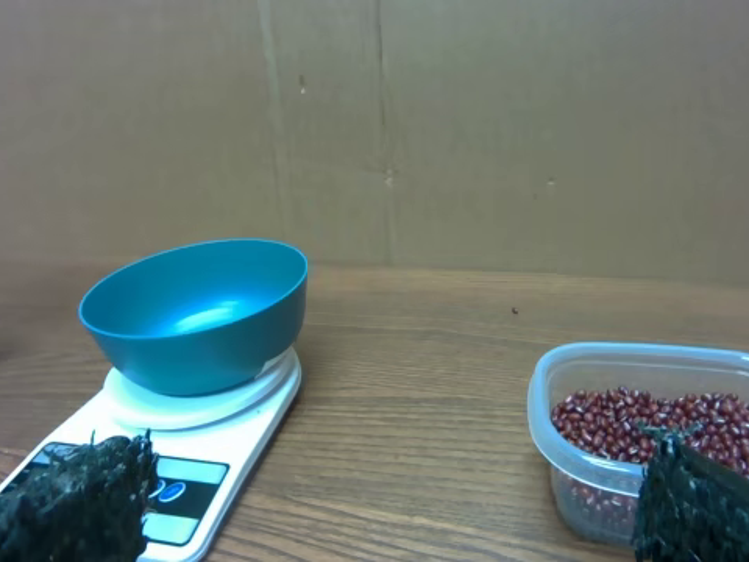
[request] Which way is the white scale at (211, 430) from the fingertips, left or right, and how far (centimetres)? Digits only. Count right as positive.
[reply] -13.4
[request] From the jaws, how far left or right is the blue bowl at (194, 314) (centimetres)? Digits only. Positive means right.
[reply] -18.9
[request] Along the approach vector, what's the offset from the TCP to the white scale at (211, 430) (centimetres)? Digits only.
[reply] 20.2
[request] Determine the axial distance between the fingertips and the blue bowl at (194, 314). [centimetres] Digits only.
[reply] 32.5
